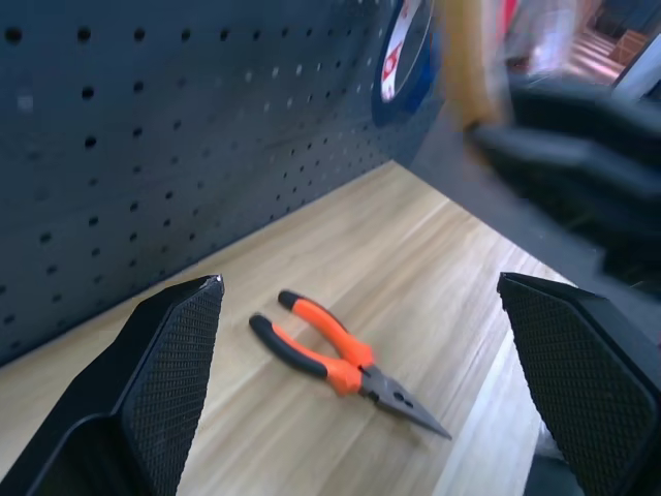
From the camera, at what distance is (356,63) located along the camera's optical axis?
1.044ft

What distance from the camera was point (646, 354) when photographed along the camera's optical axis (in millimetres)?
63

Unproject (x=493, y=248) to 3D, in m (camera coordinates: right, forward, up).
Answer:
(0.199, 0.502, 0.002)

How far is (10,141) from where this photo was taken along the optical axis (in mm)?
153

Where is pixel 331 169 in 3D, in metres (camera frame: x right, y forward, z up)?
(0.000, 0.421, 0.082)

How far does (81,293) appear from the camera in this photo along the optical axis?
0.789 ft

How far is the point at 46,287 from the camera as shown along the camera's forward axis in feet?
0.71

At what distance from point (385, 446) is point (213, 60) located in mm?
258

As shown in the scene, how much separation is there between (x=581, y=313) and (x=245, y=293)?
0.915 feet

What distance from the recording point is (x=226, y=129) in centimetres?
24.8

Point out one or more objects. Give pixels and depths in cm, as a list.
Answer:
- pliers [346, 362]: 30.0 cm

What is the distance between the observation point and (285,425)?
0.865ft

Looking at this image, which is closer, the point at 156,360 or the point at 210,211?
the point at 156,360

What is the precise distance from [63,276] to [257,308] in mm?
137

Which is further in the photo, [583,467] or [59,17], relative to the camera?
[59,17]

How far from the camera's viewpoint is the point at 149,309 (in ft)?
0.26

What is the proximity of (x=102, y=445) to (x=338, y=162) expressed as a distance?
387 mm

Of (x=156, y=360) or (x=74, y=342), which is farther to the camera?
(x=74, y=342)
